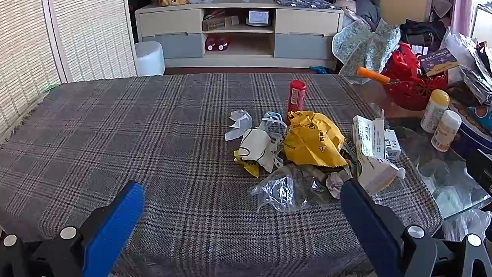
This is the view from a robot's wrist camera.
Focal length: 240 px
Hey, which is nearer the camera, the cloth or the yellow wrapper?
the yellow wrapper
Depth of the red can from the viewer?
approximately 450 millimetres
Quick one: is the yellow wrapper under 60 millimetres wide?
nope
